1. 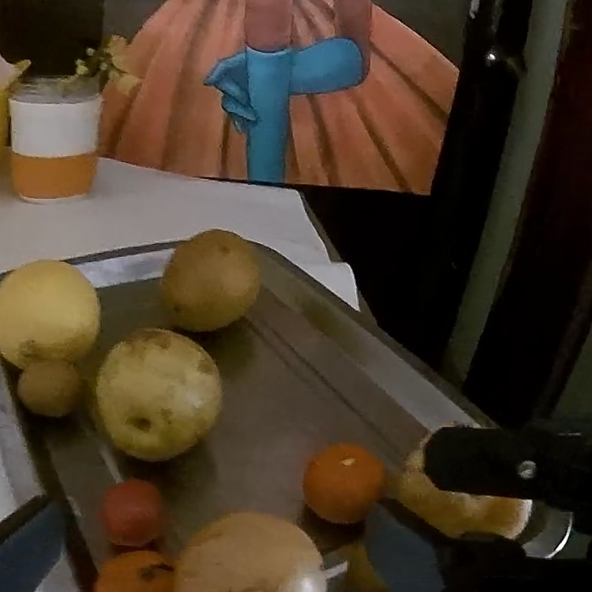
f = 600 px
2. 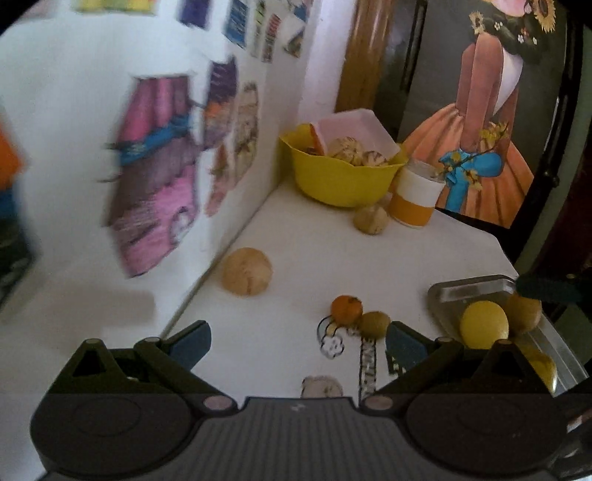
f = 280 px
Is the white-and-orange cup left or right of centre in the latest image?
right

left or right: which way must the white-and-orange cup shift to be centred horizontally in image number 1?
right

